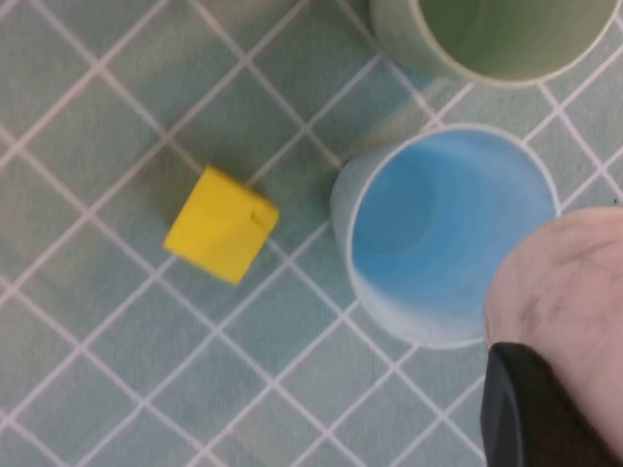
- Range to the light blue cup at x=443, y=233?
- Approximately 27.3 centimeters.
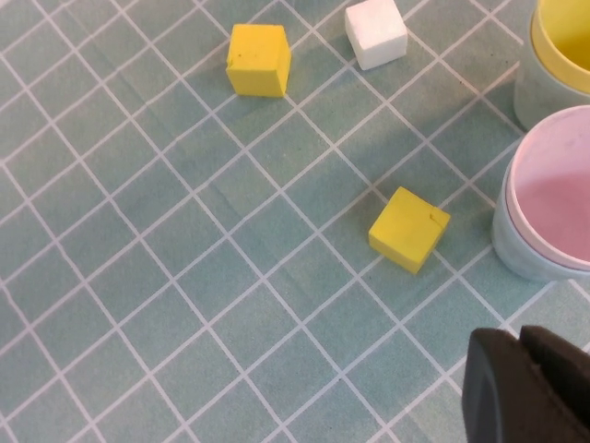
- Range to the spot at x=476, y=368?
- Approximately 10.9 centimeters.
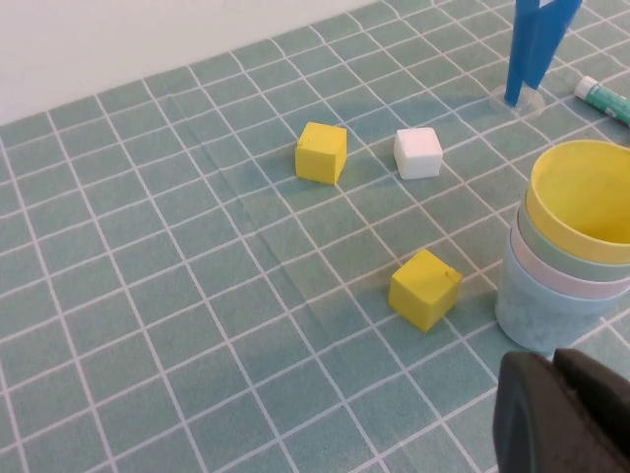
- Range to the yellow cup at x=581, y=193?
- Approximately 37.2 centimeters.
